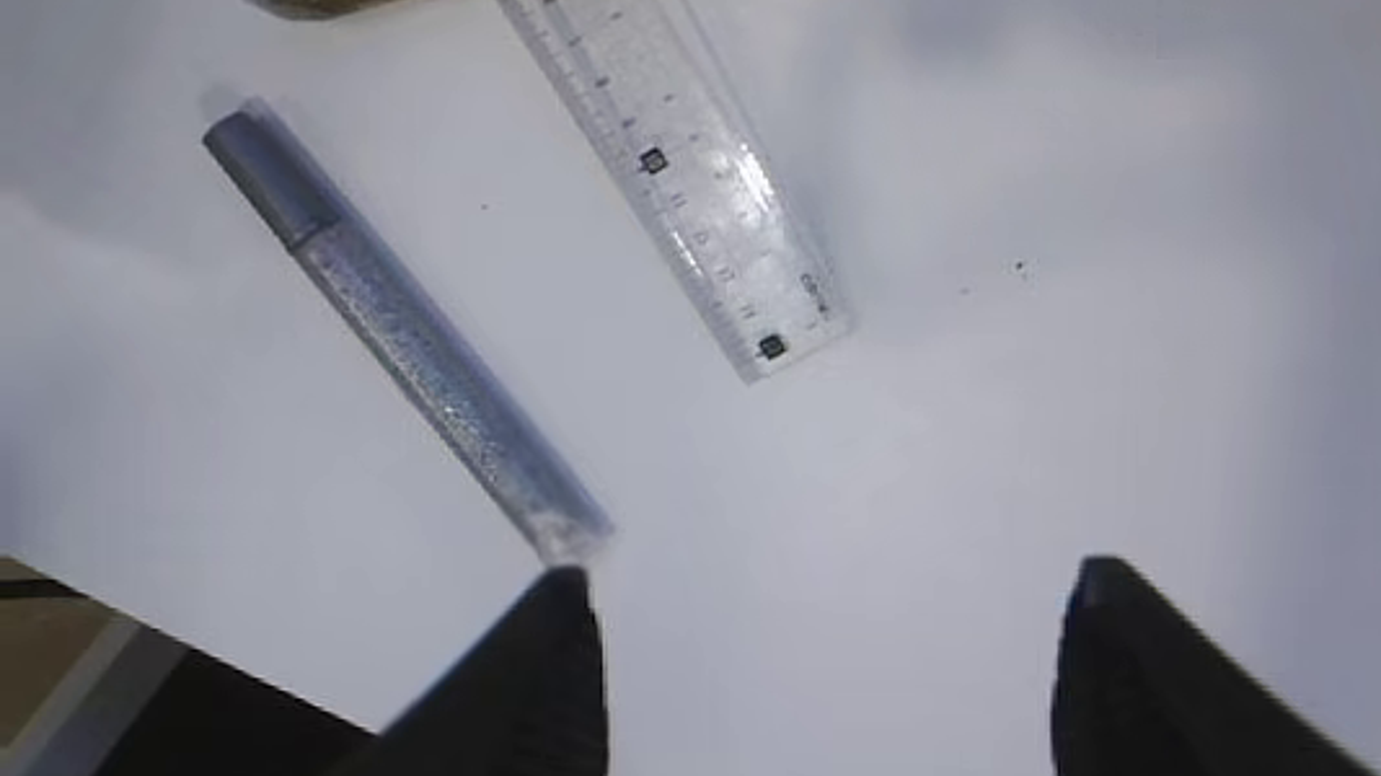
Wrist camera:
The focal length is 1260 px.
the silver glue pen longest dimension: 13.2 centimeters
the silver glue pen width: 1.8 centimeters
